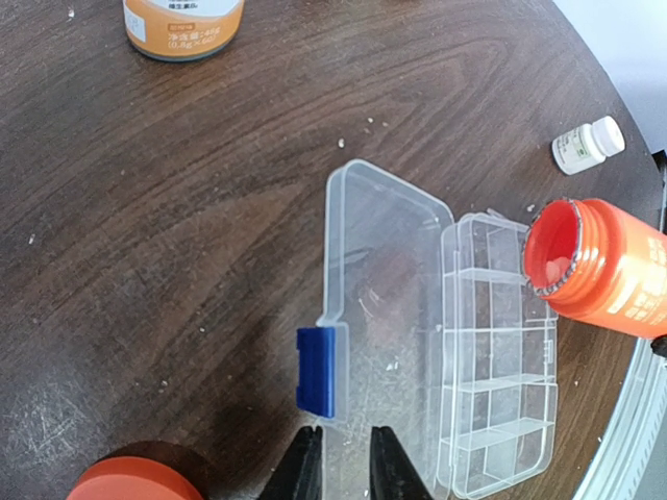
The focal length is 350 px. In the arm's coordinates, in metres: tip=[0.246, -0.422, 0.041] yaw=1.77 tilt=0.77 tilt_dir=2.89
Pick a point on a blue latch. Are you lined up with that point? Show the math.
Blue latch: pixel (316, 343)
Where the gripper would land if lowered vertically: (319, 425)
Error right in the image ≈ -0.010 m
Error up in the image ≈ 0.030 m
Image right, in the arm's axes = (cos(yaw), sin(yaw)) = (cos(1.77), sin(1.77)) = (-0.198, 0.980)
Image up, in the arm's axes = (-sin(yaw), cos(yaw)) = (-0.980, -0.198)
Move = error right × image right + error up × image up = -0.010 × (-0.198, 0.980) + 0.030 × (-0.980, -0.198) = (-0.027, -0.016) m
Goal = tip + move = (0.246, -0.422) + (-0.027, -0.016) = (0.219, -0.438) m
Length of the move = √((-0.027)² + (-0.016)²) = 0.031 m
Lined up (within 0.02 m)? 0.031 ≥ 0.02, so no
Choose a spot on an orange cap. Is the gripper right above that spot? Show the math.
Orange cap: pixel (128, 478)
Where the gripper would land if lowered vertically: (319, 425)
Error right in the image ≈ -0.064 m
Error up in the image ≈ -0.016 m
Image right, in the arm's axes = (cos(yaw), sin(yaw)) = (cos(1.77), sin(1.77)) = (-0.198, 0.980)
Image up, in the arm's axes = (-sin(yaw), cos(yaw)) = (-0.980, -0.198)
Move = error right × image right + error up × image up = -0.064 × (-0.198, 0.980) + (-0.016) × (-0.980, -0.198) = (0.028, -0.060) m
Goal = tip + move = (0.246, -0.422) + (0.028, -0.060) = (0.274, -0.482) m
Length of the move = √(0.028² + (-0.060)²) = 0.066 m
Lined up (within 0.02 m)? 0.066 ≥ 0.02, so no
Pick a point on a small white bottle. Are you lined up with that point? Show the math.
Small white bottle: pixel (582, 148)
Where the gripper would land if lowered vertically: (319, 425)
Error right in the image ≈ 0.172 m
Error up in the image ≈ 0.151 m
Image right, in the arm's axes = (cos(yaw), sin(yaw)) = (cos(1.77), sin(1.77)) = (-0.198, 0.980)
Image up, in the arm's axes = (-sin(yaw), cos(yaw)) = (-0.980, -0.198)
Move = error right × image right + error up × image up = 0.172 × (-0.198, 0.980) + 0.151 × (-0.980, -0.198) = (-0.182, 0.139) m
Goal = tip + move = (0.246, -0.422) + (-0.182, 0.139) = (0.064, -0.283) m
Length of the move = √((-0.182)² + 0.139²) = 0.229 m
Lined up (within 0.02 m)? 0.229 ≥ 0.02, so no
